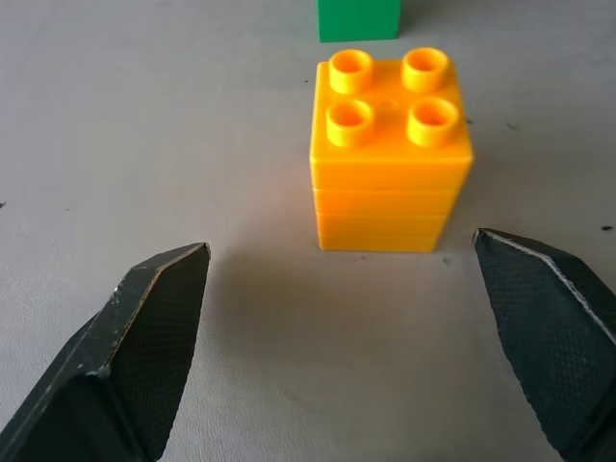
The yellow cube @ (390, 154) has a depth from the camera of 3 in.
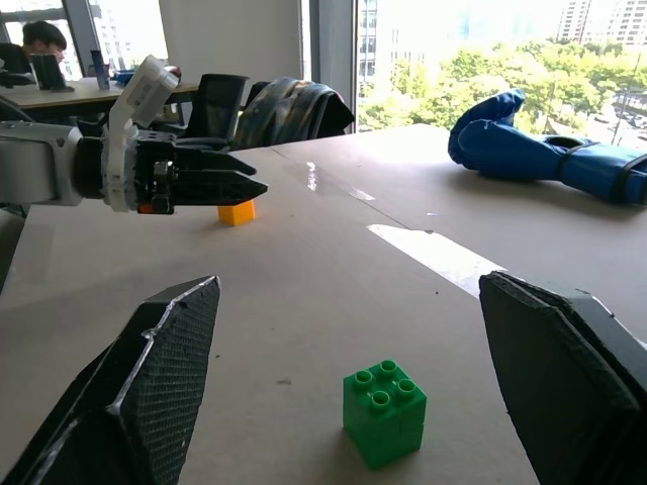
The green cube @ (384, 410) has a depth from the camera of 7 in.
